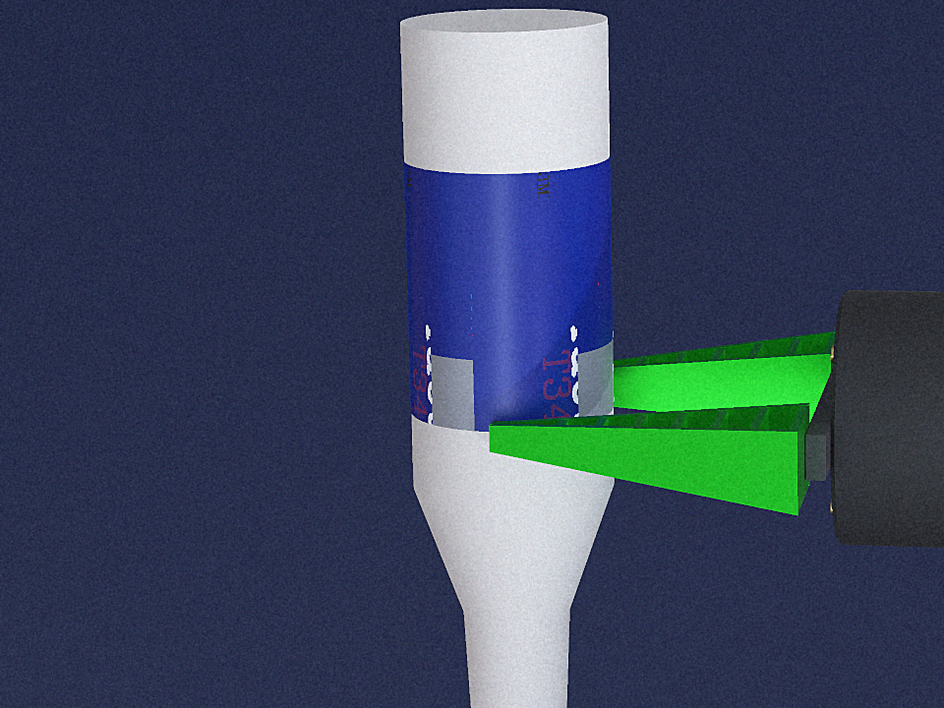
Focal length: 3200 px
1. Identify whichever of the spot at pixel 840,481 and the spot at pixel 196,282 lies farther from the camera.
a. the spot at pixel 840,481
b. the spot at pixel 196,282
b
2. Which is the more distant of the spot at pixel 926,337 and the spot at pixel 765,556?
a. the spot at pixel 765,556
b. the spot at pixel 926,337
a
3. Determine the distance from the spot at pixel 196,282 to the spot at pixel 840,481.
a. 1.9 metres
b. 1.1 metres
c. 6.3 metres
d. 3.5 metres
b
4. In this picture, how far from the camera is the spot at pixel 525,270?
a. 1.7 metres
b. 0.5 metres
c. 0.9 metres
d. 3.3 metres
c
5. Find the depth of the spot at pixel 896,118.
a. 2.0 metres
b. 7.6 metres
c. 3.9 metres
a
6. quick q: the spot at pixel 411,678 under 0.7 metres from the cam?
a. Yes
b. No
b
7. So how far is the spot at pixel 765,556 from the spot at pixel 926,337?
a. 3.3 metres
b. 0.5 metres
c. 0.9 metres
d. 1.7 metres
c
